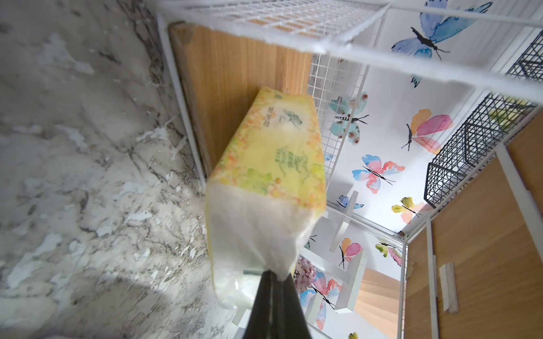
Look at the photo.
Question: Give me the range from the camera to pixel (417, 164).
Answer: approximately 517 mm

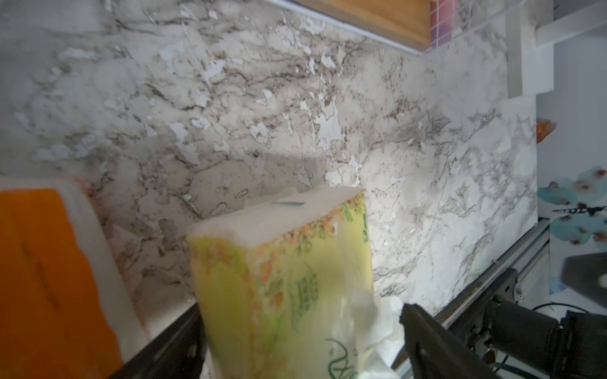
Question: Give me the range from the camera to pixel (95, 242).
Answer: approximately 100 mm

